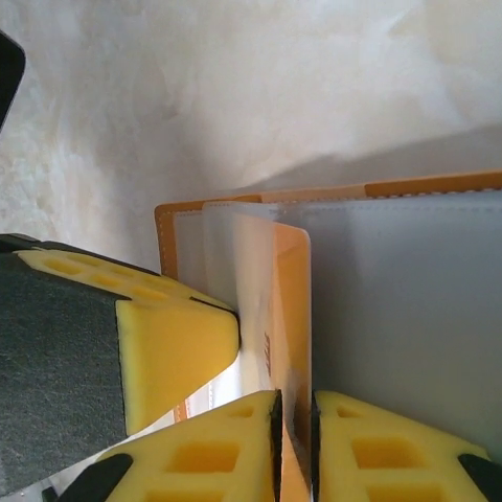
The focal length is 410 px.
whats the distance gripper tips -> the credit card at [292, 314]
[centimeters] I'd put it at 2.2 cm.
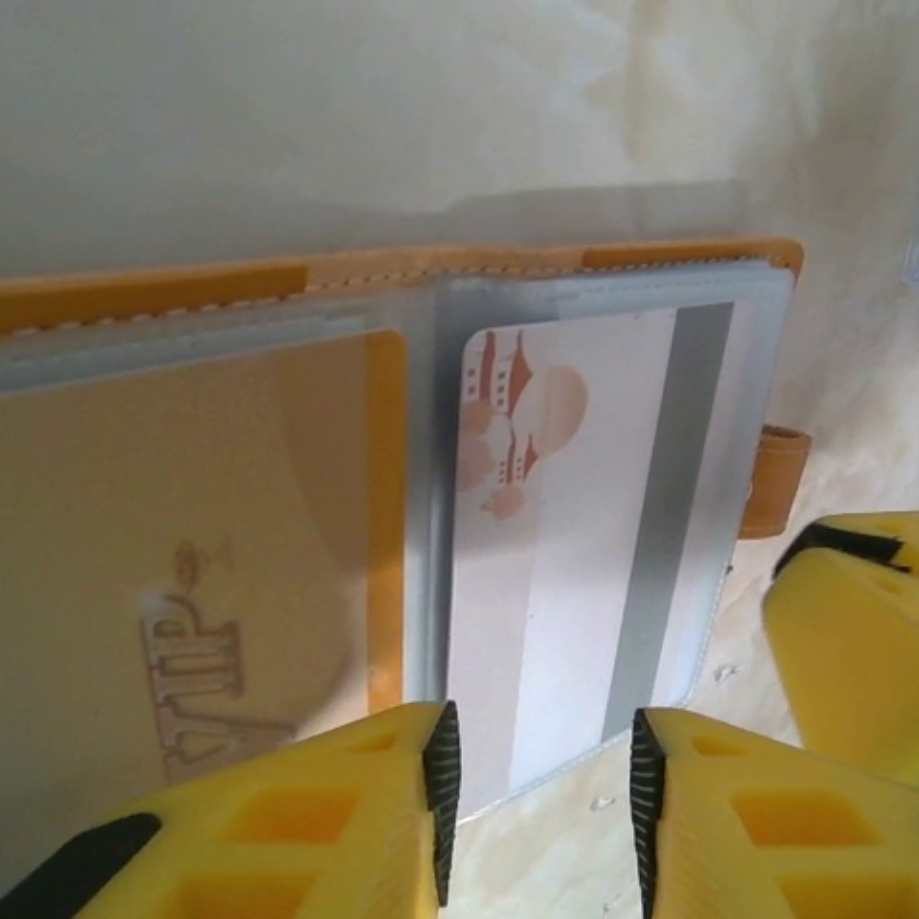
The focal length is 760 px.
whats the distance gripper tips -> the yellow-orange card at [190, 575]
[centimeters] I'd put it at 4.7 cm.
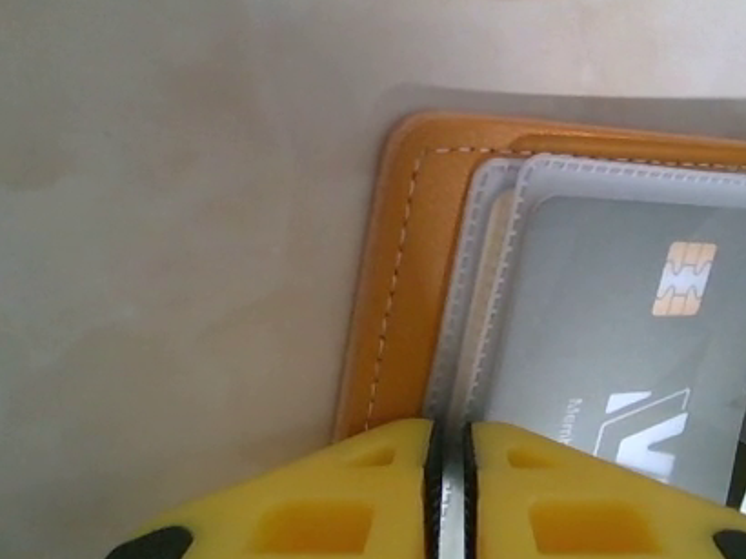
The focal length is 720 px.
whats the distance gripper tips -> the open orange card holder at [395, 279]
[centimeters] I'd put it at 2.7 cm.
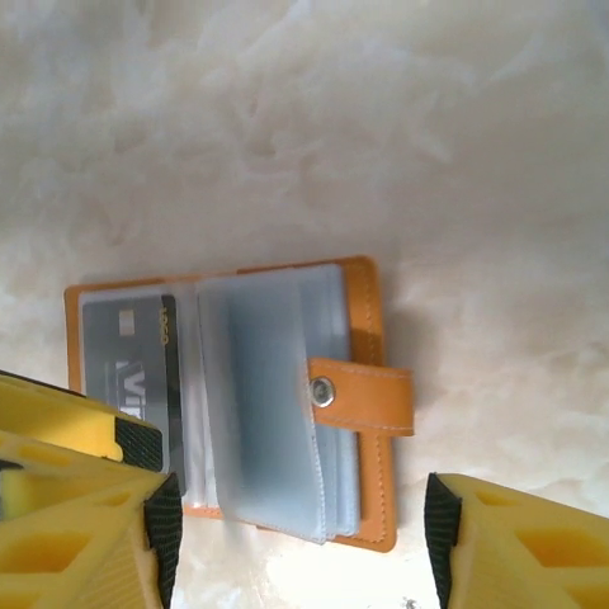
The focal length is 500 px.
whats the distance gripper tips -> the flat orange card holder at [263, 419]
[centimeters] I'd put it at 9.6 cm.
